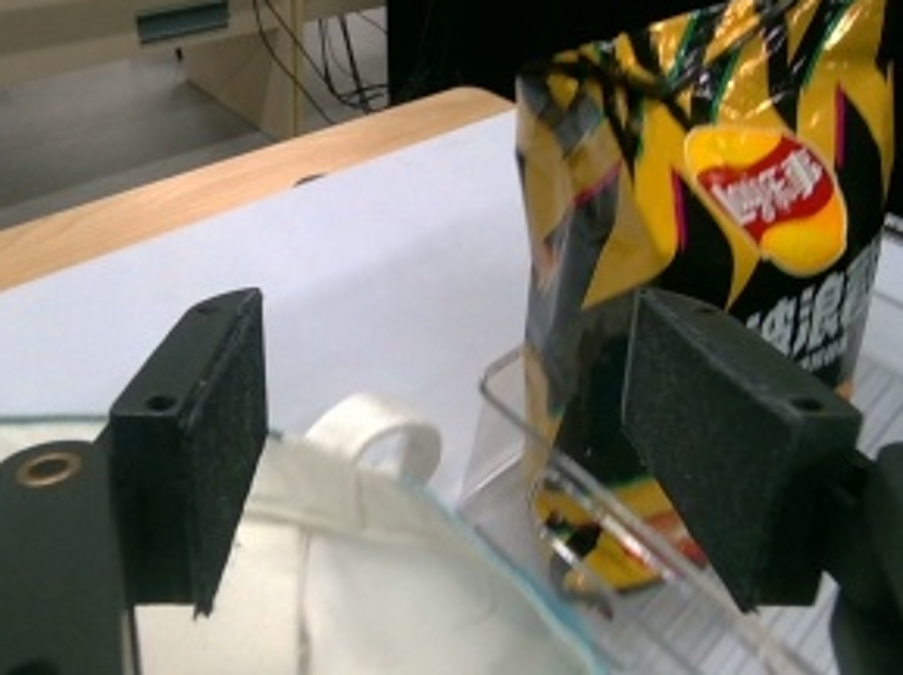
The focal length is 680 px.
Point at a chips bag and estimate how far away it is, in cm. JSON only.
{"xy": [707, 132], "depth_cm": 19.5}
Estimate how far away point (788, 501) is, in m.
0.070
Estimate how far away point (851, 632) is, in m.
0.064
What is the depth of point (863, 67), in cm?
21.0
